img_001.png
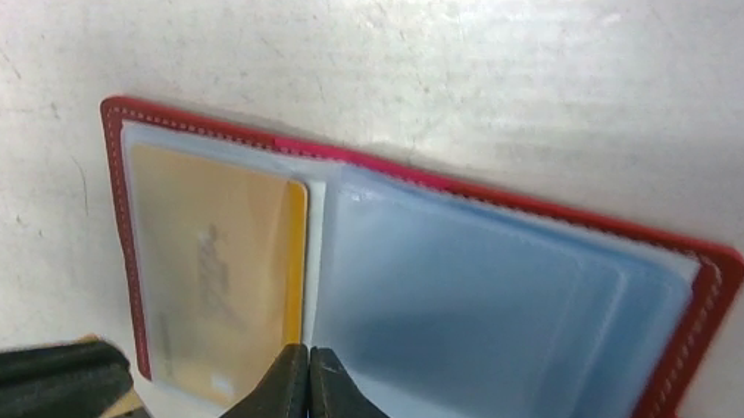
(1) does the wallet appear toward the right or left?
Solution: right
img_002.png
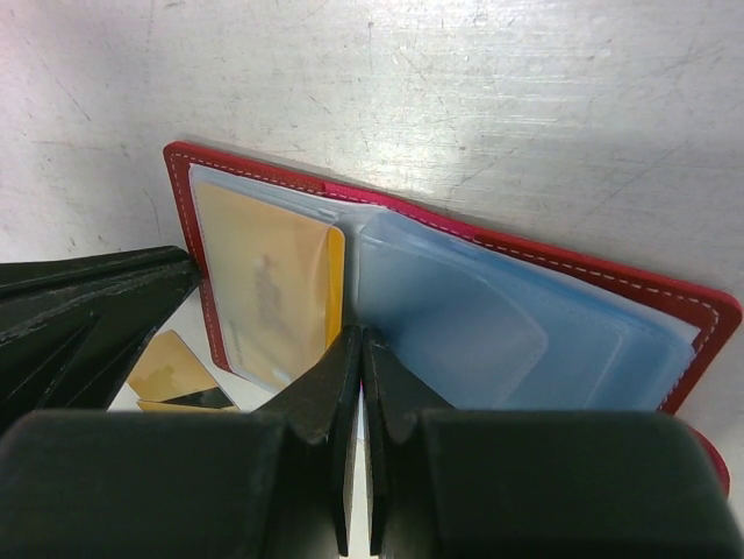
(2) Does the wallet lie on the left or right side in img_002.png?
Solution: right
